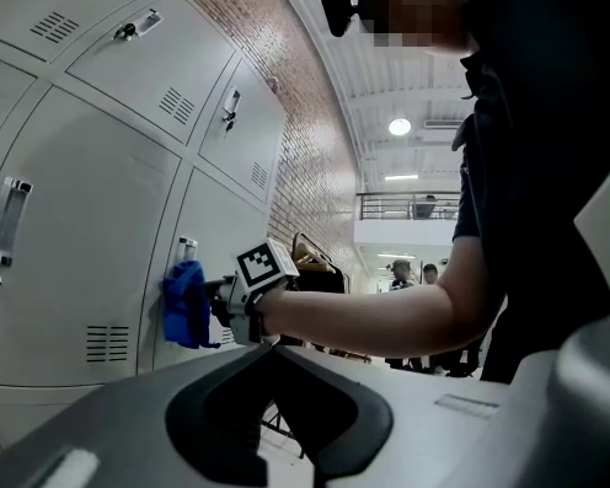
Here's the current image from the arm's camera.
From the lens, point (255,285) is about 245 mm away.
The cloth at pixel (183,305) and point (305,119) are 2372 mm apart.
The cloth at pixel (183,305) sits 261 mm from the camera.
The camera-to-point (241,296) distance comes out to 243 mm.
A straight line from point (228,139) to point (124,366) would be 526 mm long.
